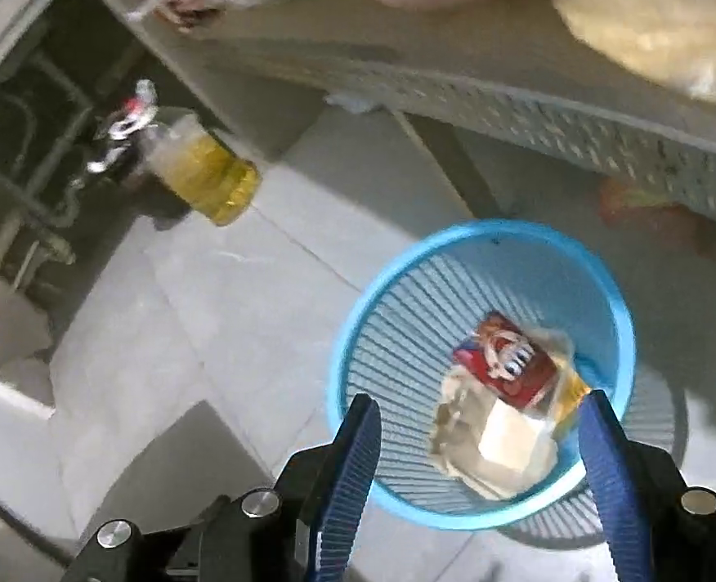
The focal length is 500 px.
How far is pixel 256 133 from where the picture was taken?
1.08 m

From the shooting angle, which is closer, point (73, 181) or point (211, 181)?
point (211, 181)

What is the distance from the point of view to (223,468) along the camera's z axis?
0.79 meters

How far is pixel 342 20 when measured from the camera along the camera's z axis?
1.546ft

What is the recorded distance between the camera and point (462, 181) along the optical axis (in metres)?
0.61

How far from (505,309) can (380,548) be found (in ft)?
1.11

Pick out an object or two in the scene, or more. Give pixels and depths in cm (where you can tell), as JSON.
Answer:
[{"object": "red milk can", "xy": [507, 366], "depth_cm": 47.5}, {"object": "blue mesh trash basket", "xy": [378, 320]}]

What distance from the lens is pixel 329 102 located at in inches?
44.59

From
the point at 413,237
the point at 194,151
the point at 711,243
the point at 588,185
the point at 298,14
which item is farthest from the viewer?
the point at 194,151

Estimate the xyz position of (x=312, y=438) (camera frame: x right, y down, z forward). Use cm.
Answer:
(-7.2, 21.2, 71.4)

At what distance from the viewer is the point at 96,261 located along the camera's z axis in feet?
5.06

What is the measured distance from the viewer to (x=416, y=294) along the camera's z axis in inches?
19.87

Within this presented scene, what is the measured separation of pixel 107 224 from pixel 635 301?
1541 millimetres

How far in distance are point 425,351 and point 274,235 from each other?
551 mm

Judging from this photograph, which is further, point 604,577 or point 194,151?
point 194,151

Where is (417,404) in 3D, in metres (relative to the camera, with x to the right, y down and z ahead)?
(0.059, 0.117, 0.512)

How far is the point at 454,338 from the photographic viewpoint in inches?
22.11

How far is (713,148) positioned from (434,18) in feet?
0.86
